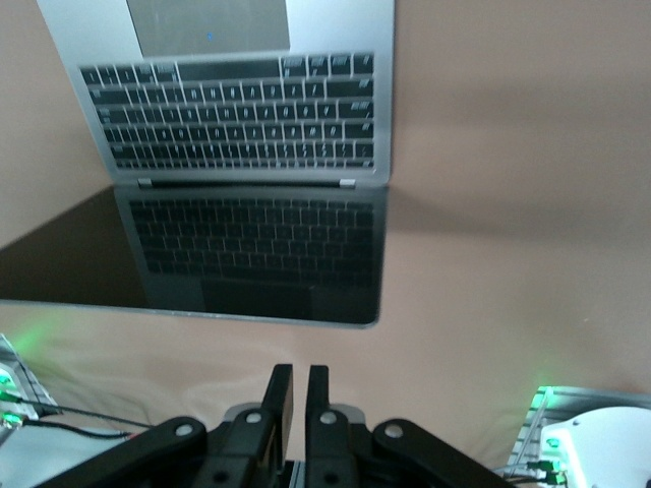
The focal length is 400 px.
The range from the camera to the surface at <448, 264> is 0.431 metres.
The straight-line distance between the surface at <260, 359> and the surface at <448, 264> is 0.301 metres.
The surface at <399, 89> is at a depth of 0.339 metres.
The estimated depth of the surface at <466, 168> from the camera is 0.369 metres.
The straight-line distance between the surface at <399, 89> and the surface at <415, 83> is 0.014 metres.
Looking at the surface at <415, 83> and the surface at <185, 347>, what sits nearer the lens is the surface at <415, 83>.
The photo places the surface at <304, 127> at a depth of 0.362 metres.
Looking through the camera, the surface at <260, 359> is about 0.566 metres away.
